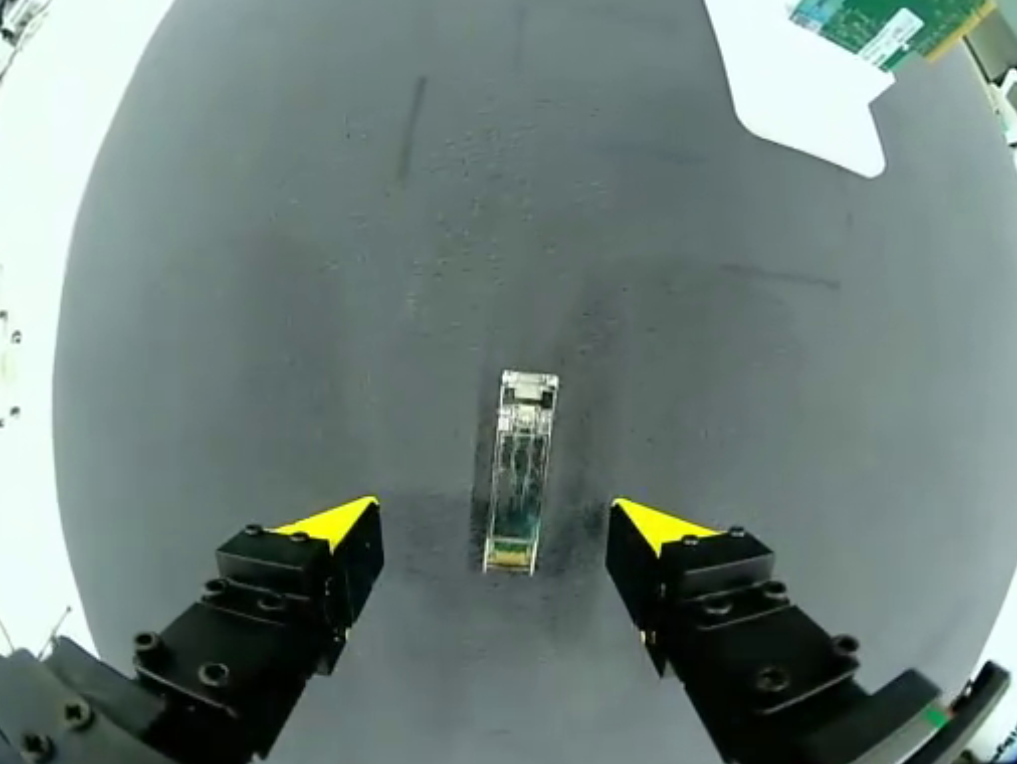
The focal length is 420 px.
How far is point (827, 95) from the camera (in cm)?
11.8
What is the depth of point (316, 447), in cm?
11.3
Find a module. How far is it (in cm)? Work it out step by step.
Position in the image: (523, 473)
Edge pixels: (490, 468), (548, 474)
Span in the image = √((548 - 490)² + (474 - 468)²) = 58 px
Actual span ≈ 1.6 cm
Depth = focal length × actual span / span in the image = 420 × 1.6 / 58 = 11.6 cm
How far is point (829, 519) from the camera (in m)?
0.109
